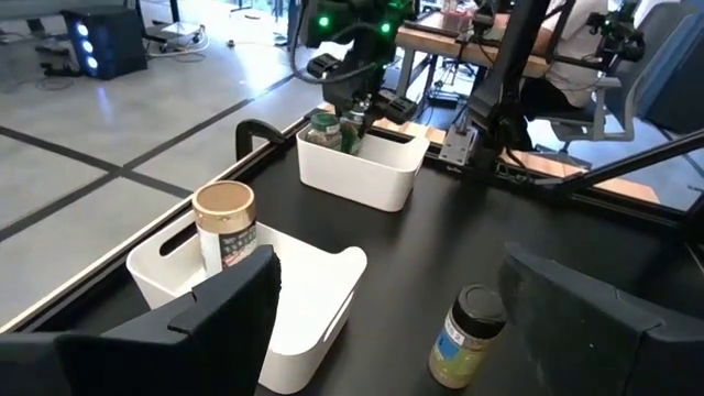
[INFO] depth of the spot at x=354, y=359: 361mm
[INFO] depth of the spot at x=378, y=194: 545mm
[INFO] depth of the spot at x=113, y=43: 3032mm
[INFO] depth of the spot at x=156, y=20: 4079mm
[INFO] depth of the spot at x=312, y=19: 437mm
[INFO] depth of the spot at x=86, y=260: 1465mm
